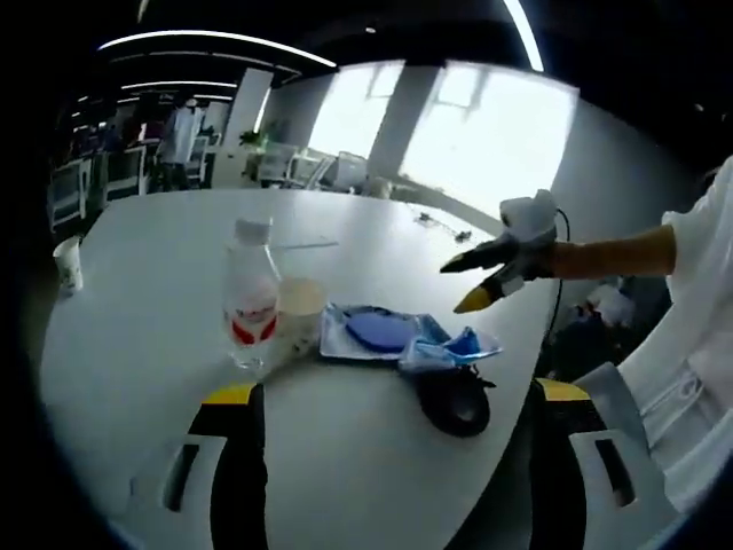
Between the paper cup at pixel (300, 314) and the spot at (392, 224), the greater distance from the camera belongs to the spot at (392, 224).
The camera is separated from the spot at (247, 100) by 359 cm.
The spot at (381, 232) lies at roughly 87 cm from the camera.
The spot at (233, 157) has a depth from the camera of 228 cm.
Comparing the spot at (536, 335) with the spot at (507, 92), the object at greater depth is the spot at (507, 92).
Measured in 3D, the distance from the paper cup at pixel (300, 314) to the spot at (507, 92) is 299 cm.
The range from the camera to the spot at (336, 160) is 229 cm.
